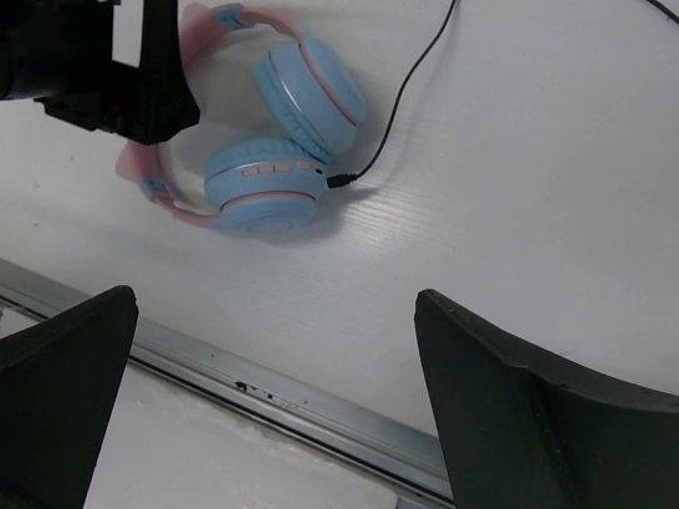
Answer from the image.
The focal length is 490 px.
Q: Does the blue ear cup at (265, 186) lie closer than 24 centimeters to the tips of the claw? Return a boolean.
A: true
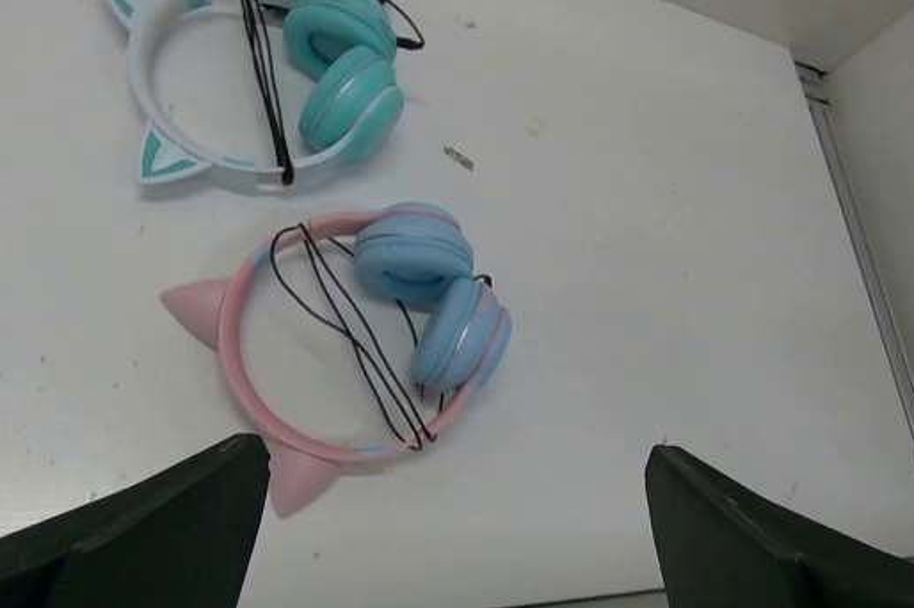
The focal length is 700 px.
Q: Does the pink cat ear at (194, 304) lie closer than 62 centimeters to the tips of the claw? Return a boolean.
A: true
